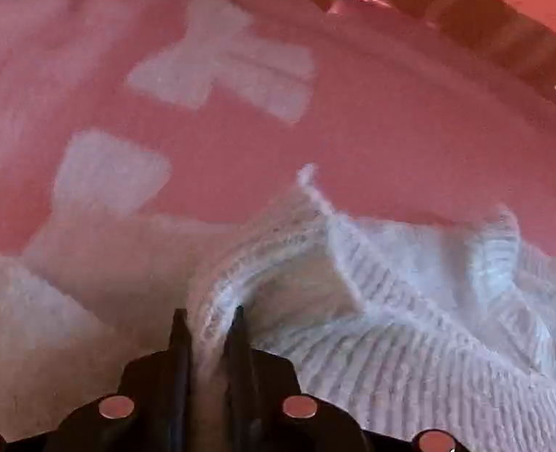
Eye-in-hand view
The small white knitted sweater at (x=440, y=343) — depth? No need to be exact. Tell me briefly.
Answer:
17 cm.
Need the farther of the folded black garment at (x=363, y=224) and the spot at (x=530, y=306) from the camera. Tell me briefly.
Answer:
I can't tell, because I don't see any folded black garment.
